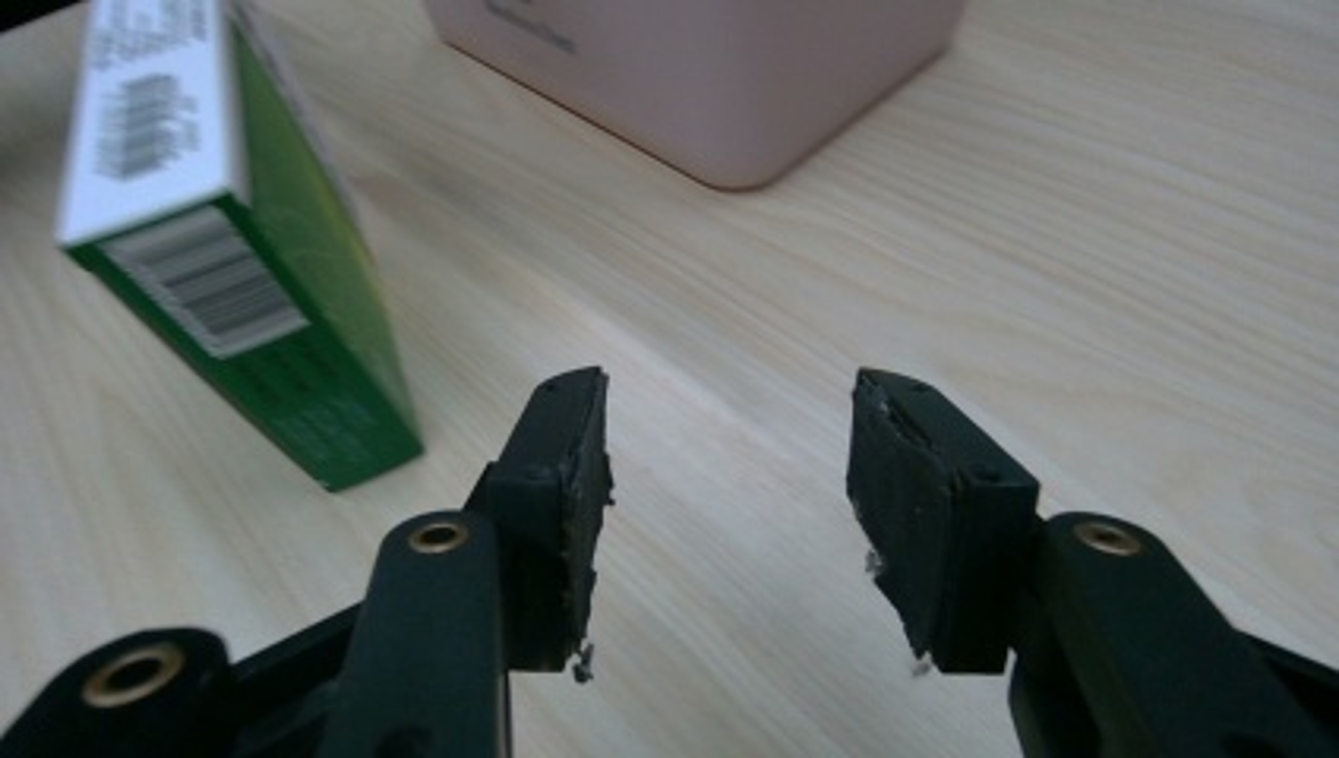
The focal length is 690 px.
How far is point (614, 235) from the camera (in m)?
0.236
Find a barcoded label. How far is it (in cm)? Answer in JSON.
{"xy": [187, 260], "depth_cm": 12.1}
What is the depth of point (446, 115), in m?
0.289
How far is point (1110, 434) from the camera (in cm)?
17.7
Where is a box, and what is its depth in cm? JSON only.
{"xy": [206, 213], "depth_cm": 11.8}
